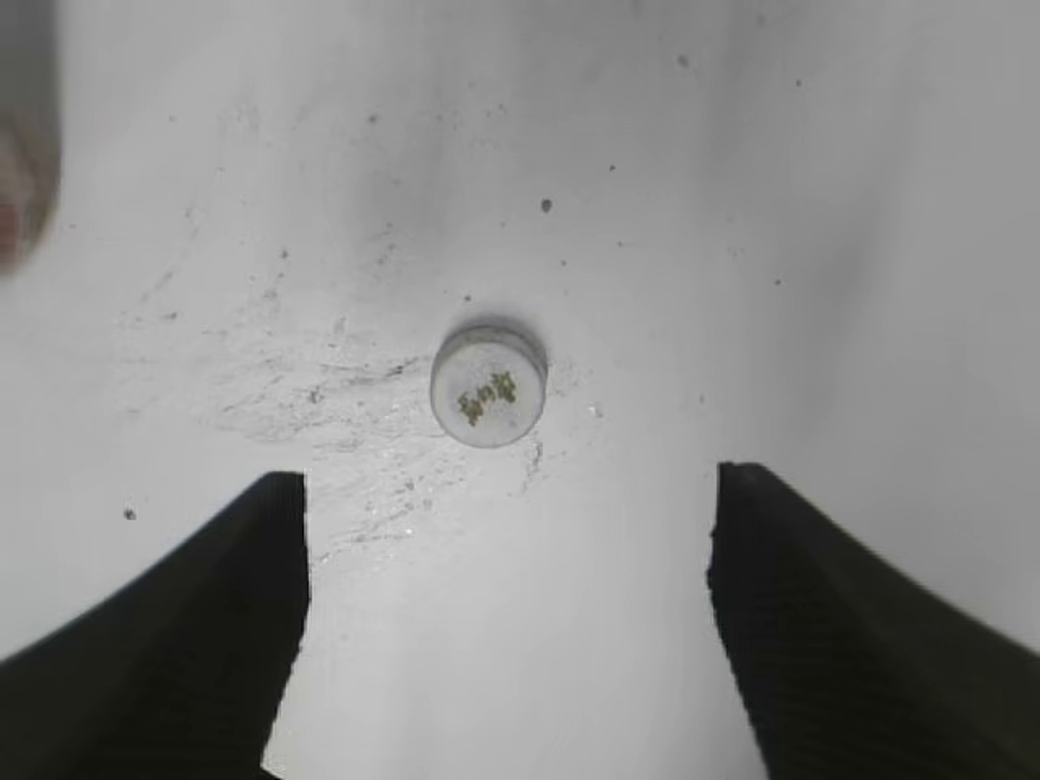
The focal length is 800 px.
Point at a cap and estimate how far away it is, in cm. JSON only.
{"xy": [486, 384], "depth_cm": 19.7}
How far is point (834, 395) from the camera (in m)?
0.210
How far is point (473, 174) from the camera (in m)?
0.192
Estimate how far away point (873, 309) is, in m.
0.203
